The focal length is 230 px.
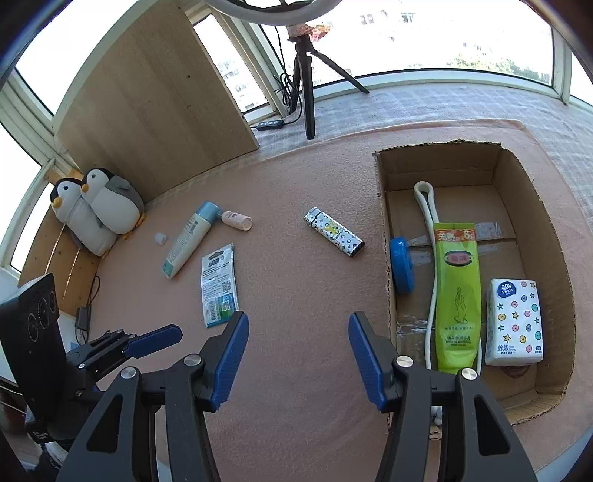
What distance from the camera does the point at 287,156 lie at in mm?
370

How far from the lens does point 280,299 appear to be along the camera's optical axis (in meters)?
0.26

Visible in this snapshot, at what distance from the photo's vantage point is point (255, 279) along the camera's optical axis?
0.28 meters

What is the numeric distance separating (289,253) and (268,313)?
0.08 m

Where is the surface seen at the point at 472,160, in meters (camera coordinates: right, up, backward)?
(0.200, 0.111, -0.188)

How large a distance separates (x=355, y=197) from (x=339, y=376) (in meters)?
0.21

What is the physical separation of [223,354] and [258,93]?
0.57m

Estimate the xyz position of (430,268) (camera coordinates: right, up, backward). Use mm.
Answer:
(131, -10, -201)

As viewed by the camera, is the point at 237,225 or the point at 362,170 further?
the point at 237,225

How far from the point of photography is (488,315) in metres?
0.16

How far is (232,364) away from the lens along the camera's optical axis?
3.30 inches

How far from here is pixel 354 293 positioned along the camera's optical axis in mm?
227

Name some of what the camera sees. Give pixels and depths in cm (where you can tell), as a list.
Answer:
- bench (297, 334): 23.0 cm
- tissue pack (515, 323)
- white looped strap (424, 197): 22.2 cm
- green sachet (458, 297): 15.8 cm
- cardboard box (519, 193)

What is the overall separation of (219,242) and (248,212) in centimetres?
6.3

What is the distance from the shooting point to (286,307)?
0.25 meters

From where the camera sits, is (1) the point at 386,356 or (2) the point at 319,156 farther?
(2) the point at 319,156

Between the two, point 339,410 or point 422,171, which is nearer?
point 339,410

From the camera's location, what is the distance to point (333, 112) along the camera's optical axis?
1.297ft
